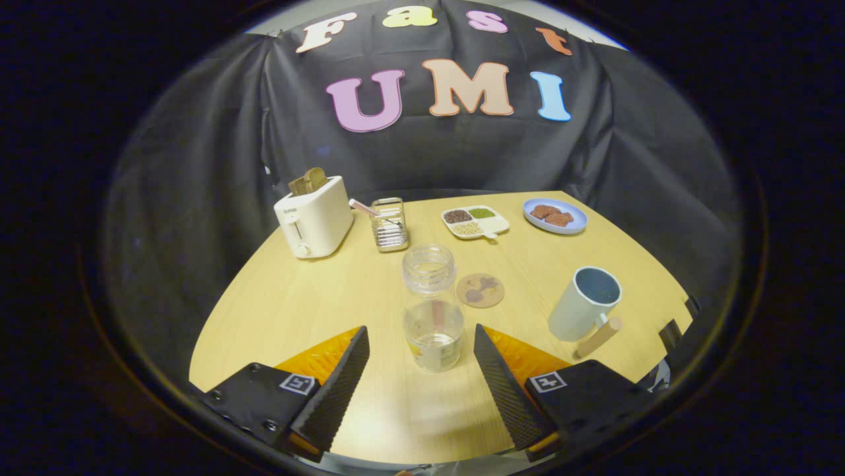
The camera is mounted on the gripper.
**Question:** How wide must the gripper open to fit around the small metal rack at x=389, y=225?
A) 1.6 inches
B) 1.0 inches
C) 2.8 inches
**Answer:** C) 2.8 inches

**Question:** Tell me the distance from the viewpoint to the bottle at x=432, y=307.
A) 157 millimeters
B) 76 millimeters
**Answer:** A) 157 millimeters

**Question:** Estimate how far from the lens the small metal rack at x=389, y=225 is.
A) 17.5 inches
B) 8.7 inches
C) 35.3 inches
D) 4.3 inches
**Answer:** A) 17.5 inches

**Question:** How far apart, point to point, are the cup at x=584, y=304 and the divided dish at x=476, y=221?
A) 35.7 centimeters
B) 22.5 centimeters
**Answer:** A) 35.7 centimeters

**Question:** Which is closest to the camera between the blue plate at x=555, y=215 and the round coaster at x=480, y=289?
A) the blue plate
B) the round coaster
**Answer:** B) the round coaster

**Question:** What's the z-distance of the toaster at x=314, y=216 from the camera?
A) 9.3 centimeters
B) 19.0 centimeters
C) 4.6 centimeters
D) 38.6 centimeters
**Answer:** D) 38.6 centimeters

